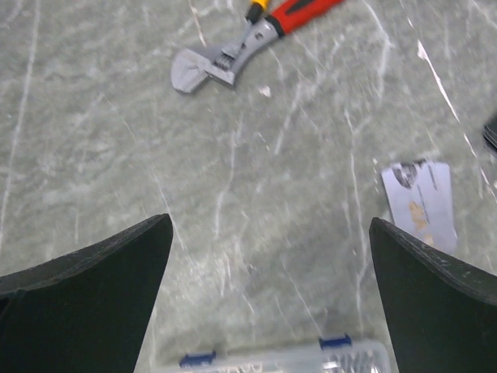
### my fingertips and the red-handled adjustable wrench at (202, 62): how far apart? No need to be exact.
11 in

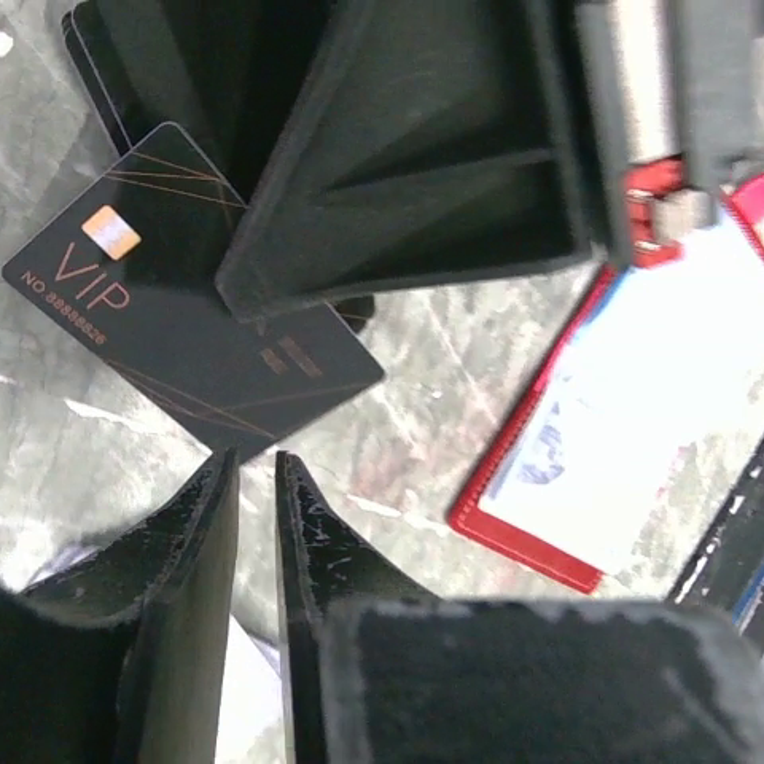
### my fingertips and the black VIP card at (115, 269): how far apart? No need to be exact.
2 in

